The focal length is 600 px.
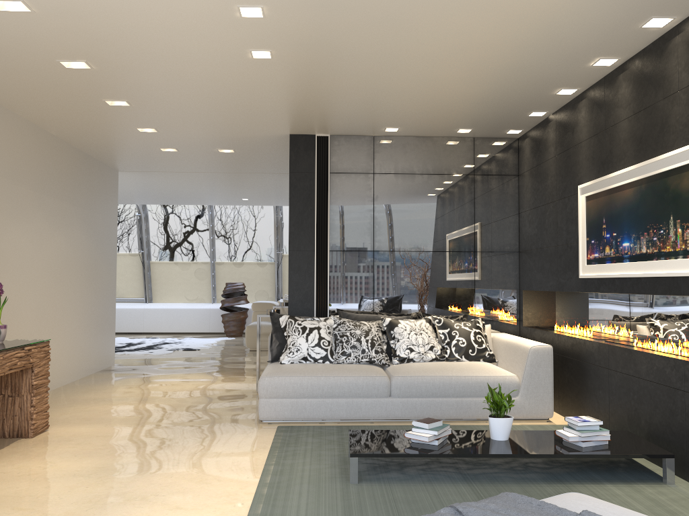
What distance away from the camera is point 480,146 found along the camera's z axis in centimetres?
679

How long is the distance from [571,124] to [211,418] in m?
4.20

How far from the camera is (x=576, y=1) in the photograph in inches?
138

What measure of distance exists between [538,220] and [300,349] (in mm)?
2785

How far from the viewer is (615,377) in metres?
4.58

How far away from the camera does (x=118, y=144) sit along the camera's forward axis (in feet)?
23.8

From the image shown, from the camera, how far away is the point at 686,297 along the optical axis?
170 inches

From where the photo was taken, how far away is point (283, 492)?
3462 millimetres

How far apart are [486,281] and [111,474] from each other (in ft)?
14.4

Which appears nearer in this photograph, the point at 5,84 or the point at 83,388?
the point at 5,84

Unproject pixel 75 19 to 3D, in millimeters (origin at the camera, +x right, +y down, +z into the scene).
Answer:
(-1711, -1518, 3798)

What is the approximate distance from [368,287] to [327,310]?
1.72 ft

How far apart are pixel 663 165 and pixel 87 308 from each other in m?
6.81

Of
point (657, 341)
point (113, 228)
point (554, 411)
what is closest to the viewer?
point (657, 341)

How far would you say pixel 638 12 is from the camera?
366cm

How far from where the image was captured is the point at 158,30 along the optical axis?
13.0ft

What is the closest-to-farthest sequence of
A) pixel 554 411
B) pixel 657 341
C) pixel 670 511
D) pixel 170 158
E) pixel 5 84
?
1. pixel 670 511
2. pixel 657 341
3. pixel 5 84
4. pixel 554 411
5. pixel 170 158

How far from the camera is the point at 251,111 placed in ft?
19.0

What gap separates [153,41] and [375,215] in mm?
3233

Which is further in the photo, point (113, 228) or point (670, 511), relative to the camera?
point (113, 228)

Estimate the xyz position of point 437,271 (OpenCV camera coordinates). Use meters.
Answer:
(1.05, 0.15, 6.71)

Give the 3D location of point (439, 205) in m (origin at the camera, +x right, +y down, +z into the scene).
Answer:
(1.07, -0.60, 6.74)

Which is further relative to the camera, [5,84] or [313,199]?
[313,199]
